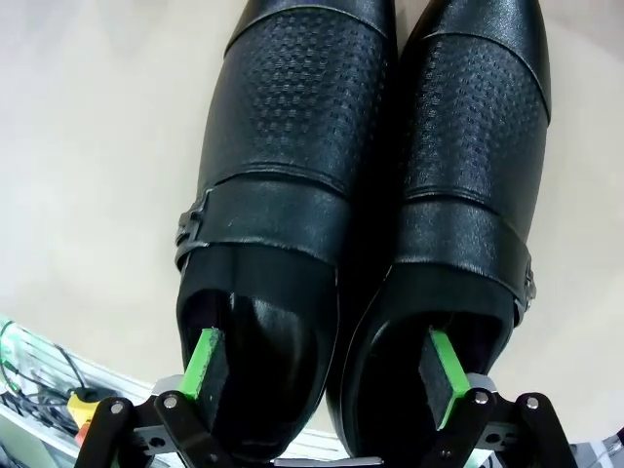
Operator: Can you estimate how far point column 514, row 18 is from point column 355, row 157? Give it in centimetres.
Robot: Roughly 9.8 centimetres.
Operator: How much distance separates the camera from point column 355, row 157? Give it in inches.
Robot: Looks like 4.8 inches.
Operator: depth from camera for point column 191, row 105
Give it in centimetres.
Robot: Somewhere near 18.3 centimetres.
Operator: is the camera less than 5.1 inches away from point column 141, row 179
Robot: no
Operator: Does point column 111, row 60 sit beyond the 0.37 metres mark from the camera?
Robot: no
